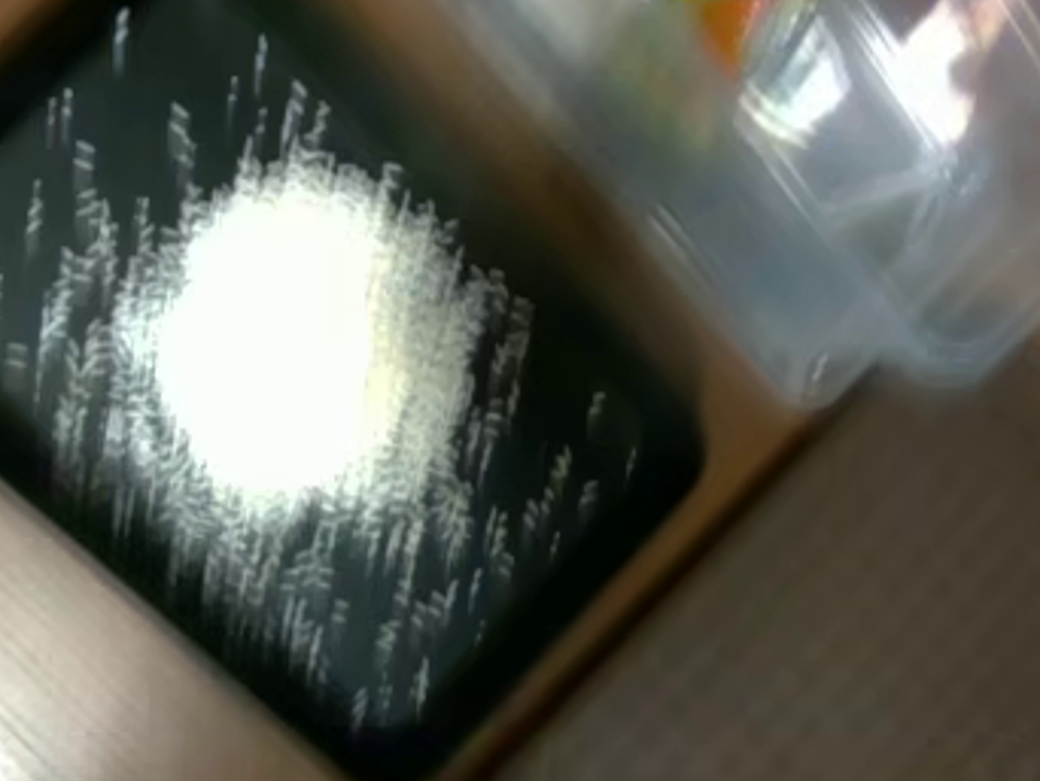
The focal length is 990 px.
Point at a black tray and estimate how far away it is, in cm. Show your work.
Location: (187, 31)
Endpoints: (82, 545), (446, 140)
Apparent span = √((446 - 82)² + (545 - 140)²) = 545 px
Real span ≈ 20.2 cm
Distance = focal length · real span / apparent span = 990 · 20.2 / 545 = 36.7 cm
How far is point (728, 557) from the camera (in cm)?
41.0
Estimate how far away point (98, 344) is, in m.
0.35
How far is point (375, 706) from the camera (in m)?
0.38
